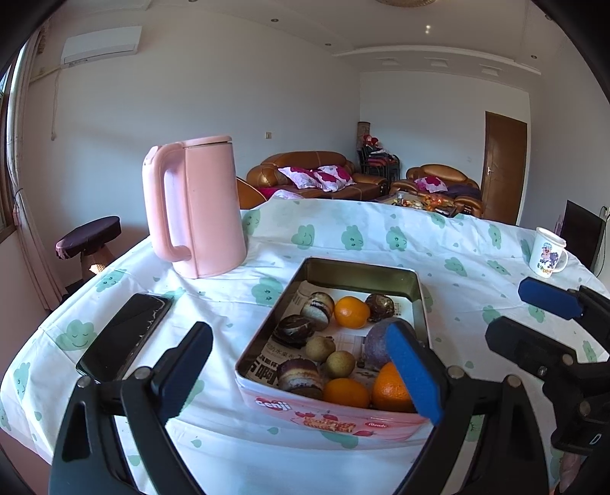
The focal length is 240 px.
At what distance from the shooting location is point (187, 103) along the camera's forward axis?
1775 millimetres

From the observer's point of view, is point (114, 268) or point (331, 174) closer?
point (114, 268)

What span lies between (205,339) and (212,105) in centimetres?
271.3

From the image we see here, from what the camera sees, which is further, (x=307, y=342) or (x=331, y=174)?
(x=331, y=174)

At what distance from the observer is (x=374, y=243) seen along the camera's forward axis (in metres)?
0.444

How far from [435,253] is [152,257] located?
1.807 feet

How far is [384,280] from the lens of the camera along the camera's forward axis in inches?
11.72

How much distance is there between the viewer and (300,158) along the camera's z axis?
9.617ft

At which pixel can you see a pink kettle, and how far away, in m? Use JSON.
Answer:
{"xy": [198, 206], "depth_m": 0.309}

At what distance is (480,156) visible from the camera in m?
2.917

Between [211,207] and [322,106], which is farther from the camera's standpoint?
[322,106]

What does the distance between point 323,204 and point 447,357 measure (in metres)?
0.383

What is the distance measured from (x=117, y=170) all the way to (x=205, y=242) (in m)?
2.055

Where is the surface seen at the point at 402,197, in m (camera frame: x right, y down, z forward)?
(0.977, -0.596, 1.995)

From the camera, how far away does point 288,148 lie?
3019 mm

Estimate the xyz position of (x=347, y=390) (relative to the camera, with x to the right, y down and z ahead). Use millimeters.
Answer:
(36, 97, 153)

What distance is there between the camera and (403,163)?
12.946 feet

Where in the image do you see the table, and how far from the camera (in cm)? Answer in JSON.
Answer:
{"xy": [381, 244], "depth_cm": 44.3}

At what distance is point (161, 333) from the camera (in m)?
0.235

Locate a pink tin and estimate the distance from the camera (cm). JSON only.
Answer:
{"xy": [339, 419], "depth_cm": 13.1}

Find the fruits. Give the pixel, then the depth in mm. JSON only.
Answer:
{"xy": [351, 312], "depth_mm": 238}
